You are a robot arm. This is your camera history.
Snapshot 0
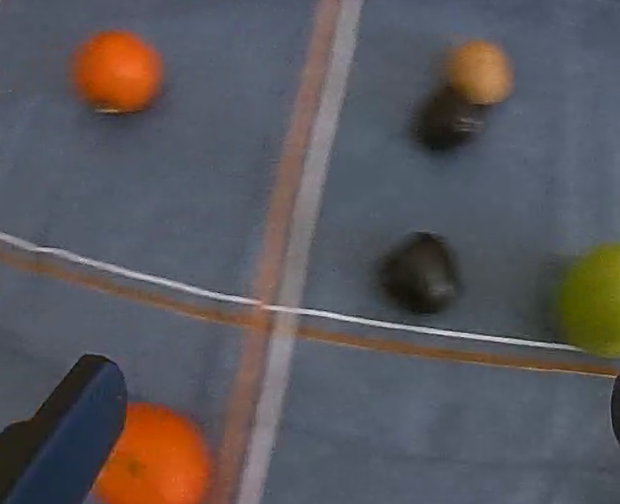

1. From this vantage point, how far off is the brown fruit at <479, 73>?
around 0.219 m
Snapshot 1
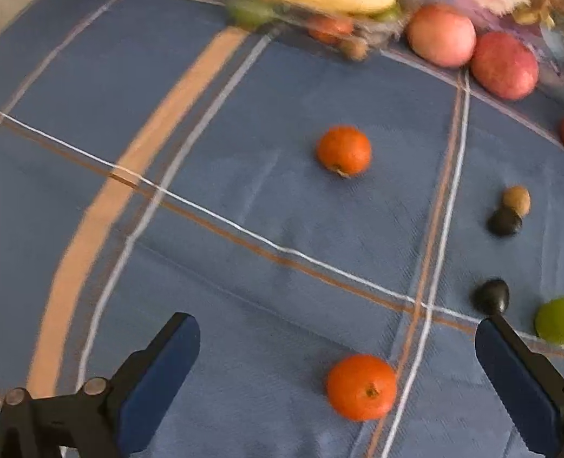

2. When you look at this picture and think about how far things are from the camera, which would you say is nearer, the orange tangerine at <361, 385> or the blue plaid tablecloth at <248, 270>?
the orange tangerine
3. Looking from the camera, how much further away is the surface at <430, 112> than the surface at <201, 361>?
around 0.076 m
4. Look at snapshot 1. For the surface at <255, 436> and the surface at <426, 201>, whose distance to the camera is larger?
the surface at <426, 201>
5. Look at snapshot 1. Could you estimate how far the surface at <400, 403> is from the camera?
around 0.180 m
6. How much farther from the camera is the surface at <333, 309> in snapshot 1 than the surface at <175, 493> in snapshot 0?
0.032 m
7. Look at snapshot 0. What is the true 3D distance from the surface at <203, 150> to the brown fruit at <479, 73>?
around 0.116 m
